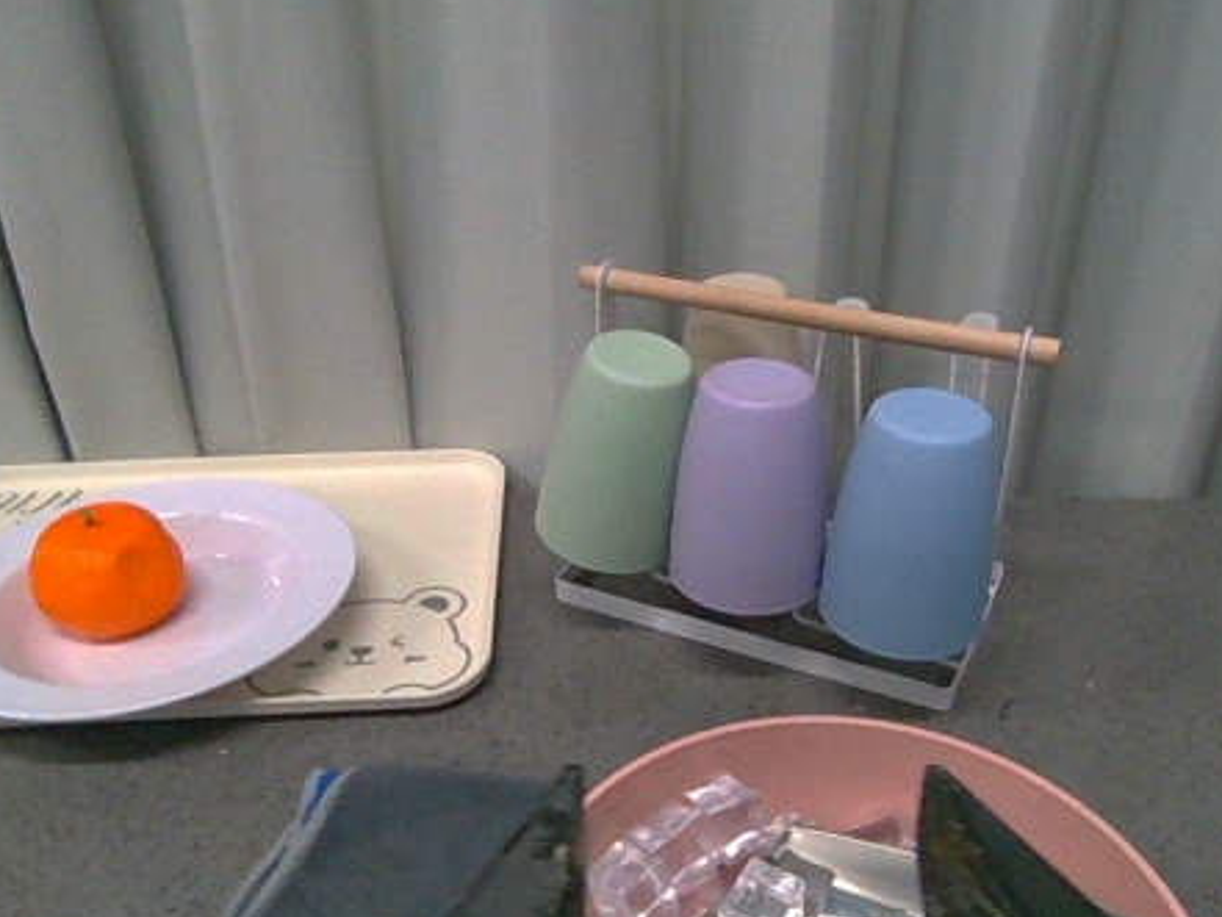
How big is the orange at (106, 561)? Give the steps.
Physical size ≈ 7.4 cm
Endpoints: (106, 502), (106, 638)
Size in pixels = 638 − 502 = 136 px
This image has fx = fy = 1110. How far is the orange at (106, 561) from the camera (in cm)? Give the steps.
Depth = focal length × physical size ÷ size in pixels = 1110 × 7.4 ÷ 136 = 60.4 cm
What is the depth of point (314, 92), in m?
0.62
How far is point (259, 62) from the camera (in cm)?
60.4
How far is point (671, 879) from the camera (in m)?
0.37
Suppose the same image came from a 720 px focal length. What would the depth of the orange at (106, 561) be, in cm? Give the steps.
Depth = focal length × physical size ÷ size in pixels = 720 × 7.4 ÷ 136 = 39.2 cm
